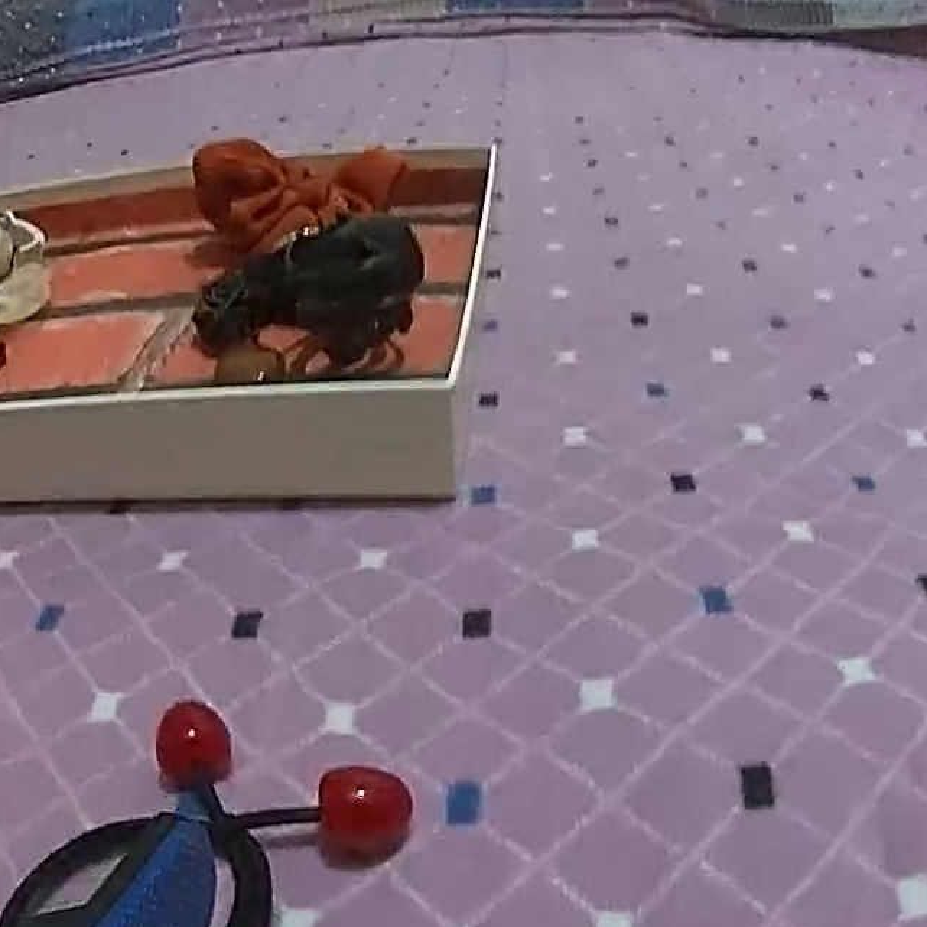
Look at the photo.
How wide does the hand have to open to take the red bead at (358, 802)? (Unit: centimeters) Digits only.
1.6
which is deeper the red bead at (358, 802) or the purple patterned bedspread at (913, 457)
purple patterned bedspread
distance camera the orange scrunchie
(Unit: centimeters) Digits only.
33.7
